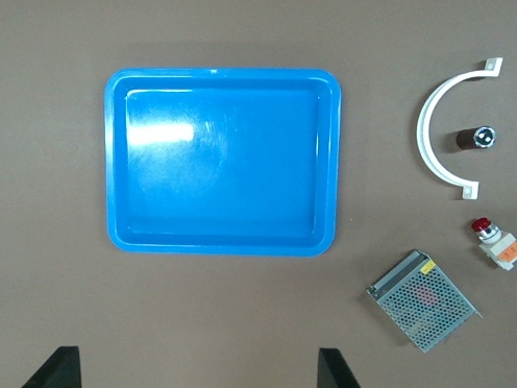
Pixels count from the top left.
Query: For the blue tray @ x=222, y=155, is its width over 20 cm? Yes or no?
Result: yes
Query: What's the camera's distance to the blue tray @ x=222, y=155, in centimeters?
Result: 60.5 cm
